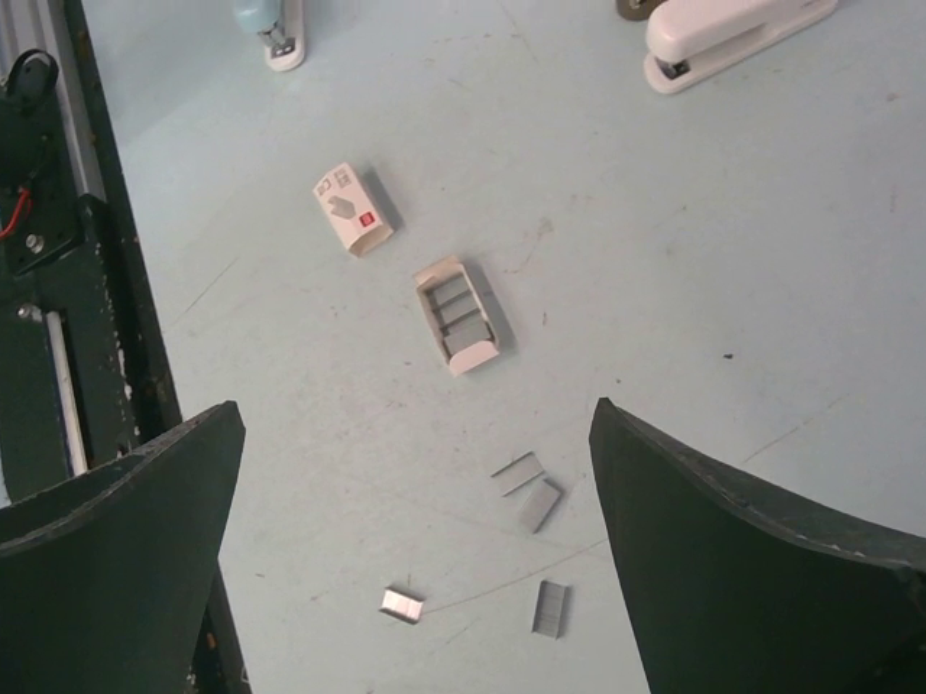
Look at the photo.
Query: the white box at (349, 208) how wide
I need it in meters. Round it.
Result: 0.03
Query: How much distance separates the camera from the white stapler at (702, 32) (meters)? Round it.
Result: 0.32
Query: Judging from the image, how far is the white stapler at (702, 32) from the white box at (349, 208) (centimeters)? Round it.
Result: 22
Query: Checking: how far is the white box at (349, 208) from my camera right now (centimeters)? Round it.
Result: 39
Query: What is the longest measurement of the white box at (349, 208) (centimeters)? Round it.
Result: 6
